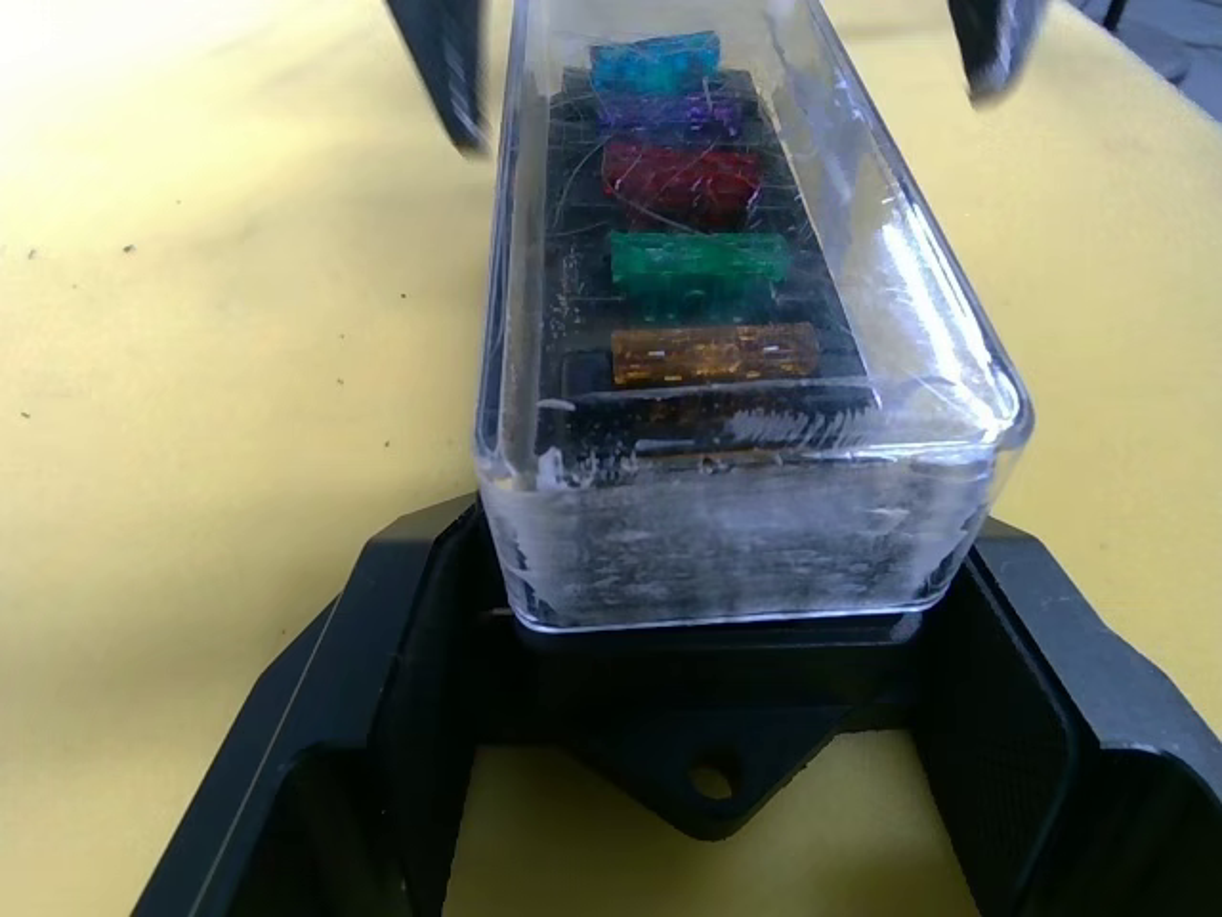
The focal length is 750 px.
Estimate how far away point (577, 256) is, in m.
0.076
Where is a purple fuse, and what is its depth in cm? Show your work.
Pixel: (701, 113)
Endpoints: (601, 107), (742, 116)
Span in pixels = √((742 − 601)² + (116 − 107)²) = 141 px
Physical span ≈ 1.8 cm
Depth = focal length × physical span ÷ span in pixels = 750 × 1.8 ÷ 141 = 9.6 cm
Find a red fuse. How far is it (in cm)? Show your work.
Pixel: (694, 186)
Endpoints: (603, 178), (757, 192)
Span in pixels = √((757 − 603)² + (192 − 178)²) = 155 px
Physical span ≈ 1.7 cm
Depth = focal length × physical span ÷ span in pixels = 750 × 1.7 ÷ 155 = 8.2 cm
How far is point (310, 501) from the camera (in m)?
0.106
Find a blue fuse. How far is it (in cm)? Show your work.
Pixel: (669, 65)
Endpoints: (593, 74), (718, 59)
Span in pixels = √((718 − 593)² + (74 − 59)²) = 126 px
Physical span ≈ 1.8 cm
Depth = focal length × physical span ÷ span in pixels = 750 × 1.8 ÷ 126 = 10.7 cm
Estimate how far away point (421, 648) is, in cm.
6.3
